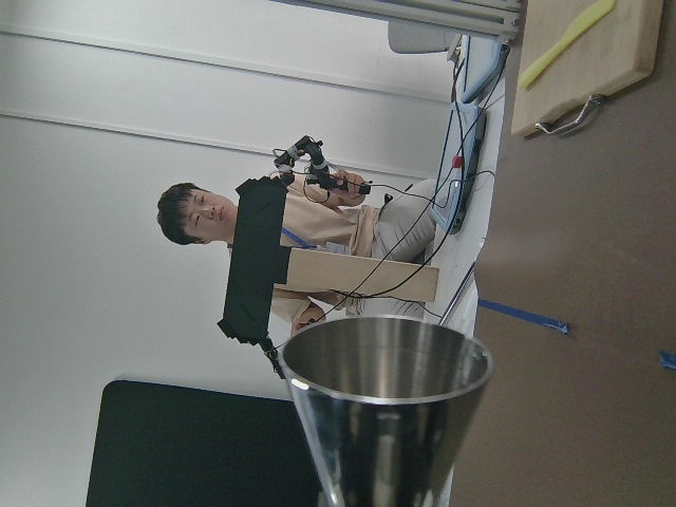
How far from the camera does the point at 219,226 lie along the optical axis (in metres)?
1.85

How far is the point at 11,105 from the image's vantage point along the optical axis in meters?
2.51

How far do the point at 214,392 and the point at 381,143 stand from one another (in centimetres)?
155.6

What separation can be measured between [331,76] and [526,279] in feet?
7.55

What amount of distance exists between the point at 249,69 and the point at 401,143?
89.1 cm

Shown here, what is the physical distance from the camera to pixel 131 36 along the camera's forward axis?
2549 millimetres

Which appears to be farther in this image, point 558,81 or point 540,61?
point 540,61

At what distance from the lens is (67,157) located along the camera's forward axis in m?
2.52

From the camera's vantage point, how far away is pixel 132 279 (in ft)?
8.27

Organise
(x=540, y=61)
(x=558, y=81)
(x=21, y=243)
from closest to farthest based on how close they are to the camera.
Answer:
(x=558, y=81) → (x=540, y=61) → (x=21, y=243)

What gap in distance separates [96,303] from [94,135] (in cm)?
86.4

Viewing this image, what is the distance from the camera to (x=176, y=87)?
2.56 meters

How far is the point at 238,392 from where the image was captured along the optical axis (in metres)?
2.53

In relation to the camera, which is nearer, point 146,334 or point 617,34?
point 617,34

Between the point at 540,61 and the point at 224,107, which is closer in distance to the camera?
the point at 540,61

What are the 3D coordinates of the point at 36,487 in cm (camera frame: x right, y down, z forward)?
(-152.9, 117.1, 246.9)

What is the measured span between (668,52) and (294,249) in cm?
100.0

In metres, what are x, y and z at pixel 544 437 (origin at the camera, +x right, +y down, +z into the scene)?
(0.196, 0.173, 0.466)

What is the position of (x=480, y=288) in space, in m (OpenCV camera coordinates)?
(0.197, 0.045, 0.685)

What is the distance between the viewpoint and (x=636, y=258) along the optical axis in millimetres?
371

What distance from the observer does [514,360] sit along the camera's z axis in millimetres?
551

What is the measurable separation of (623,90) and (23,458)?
3.00m

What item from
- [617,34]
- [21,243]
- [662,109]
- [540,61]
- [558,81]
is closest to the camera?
[662,109]
